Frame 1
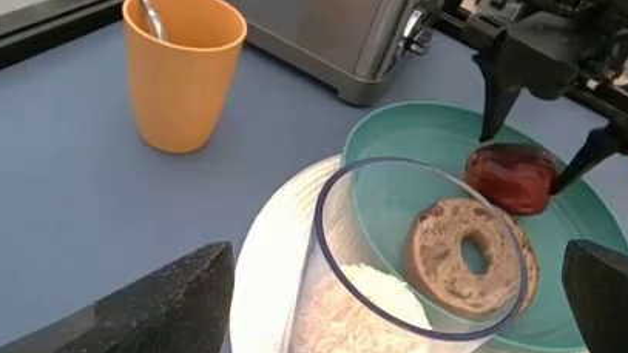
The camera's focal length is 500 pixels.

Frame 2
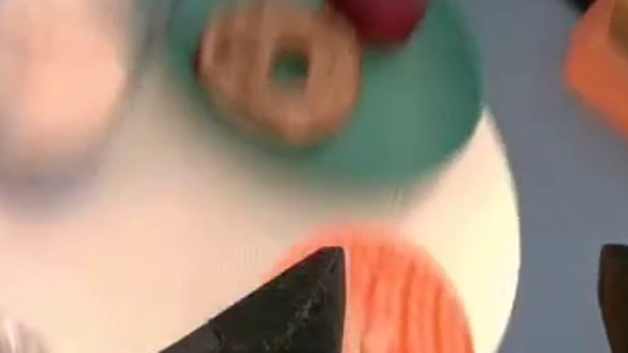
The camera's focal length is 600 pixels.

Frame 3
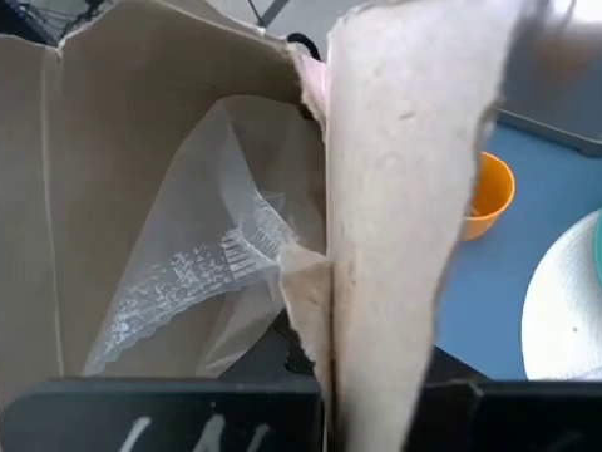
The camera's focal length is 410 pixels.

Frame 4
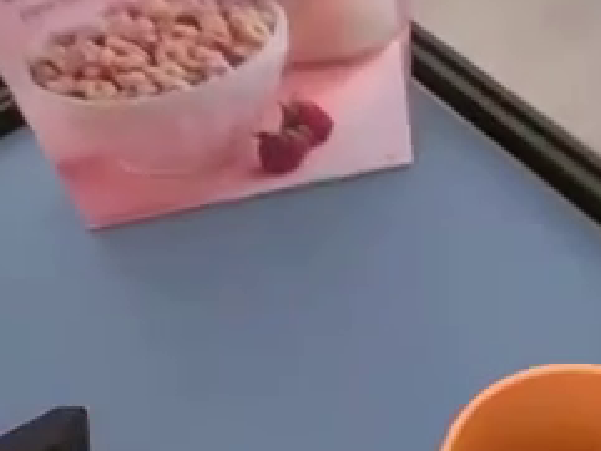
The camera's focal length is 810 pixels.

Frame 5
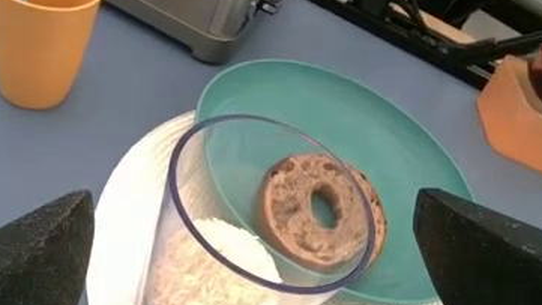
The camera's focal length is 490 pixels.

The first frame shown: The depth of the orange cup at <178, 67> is 329 millimetres.
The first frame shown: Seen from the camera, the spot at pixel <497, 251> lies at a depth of 203 millimetres.
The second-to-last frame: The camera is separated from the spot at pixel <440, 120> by 474 millimetres.
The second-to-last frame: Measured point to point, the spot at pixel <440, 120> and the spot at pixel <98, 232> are 208 millimetres apart.
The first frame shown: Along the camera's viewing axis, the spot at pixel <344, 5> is 448 millimetres out.
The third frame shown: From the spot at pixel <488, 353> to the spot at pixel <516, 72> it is 311 millimetres.
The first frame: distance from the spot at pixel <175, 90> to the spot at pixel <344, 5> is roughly 185 millimetres
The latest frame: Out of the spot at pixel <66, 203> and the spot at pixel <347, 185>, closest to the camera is the spot at pixel <66, 203>.
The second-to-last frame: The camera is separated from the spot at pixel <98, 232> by 463 millimetres.
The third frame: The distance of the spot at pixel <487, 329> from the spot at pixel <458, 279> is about 64 millimetres.
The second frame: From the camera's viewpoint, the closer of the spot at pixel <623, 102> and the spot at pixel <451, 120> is the spot at pixel <451, 120>.
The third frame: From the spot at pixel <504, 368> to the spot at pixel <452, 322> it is 69 millimetres.
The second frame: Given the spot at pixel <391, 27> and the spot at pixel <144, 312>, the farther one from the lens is the spot at pixel <391, 27>.
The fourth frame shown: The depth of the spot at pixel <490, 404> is 244 millimetres.
